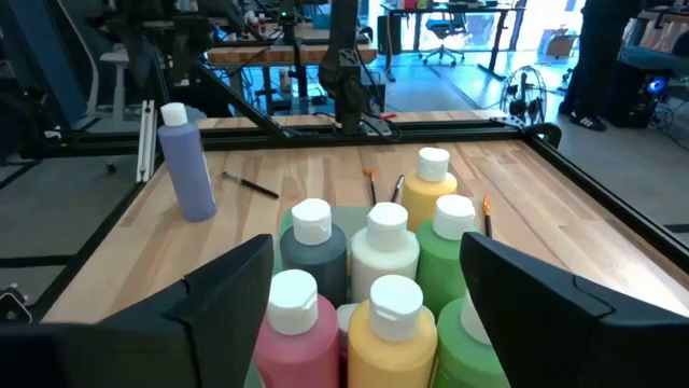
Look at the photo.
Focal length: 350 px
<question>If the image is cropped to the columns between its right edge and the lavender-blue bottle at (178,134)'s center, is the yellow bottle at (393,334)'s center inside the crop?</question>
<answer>yes</answer>
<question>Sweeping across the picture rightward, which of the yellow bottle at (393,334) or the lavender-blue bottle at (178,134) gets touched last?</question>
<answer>the yellow bottle</answer>
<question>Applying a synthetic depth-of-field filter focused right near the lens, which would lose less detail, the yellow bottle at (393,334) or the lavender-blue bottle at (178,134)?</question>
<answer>the yellow bottle</answer>
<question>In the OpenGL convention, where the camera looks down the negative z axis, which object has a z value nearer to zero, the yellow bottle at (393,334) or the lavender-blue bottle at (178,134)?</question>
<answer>the yellow bottle</answer>
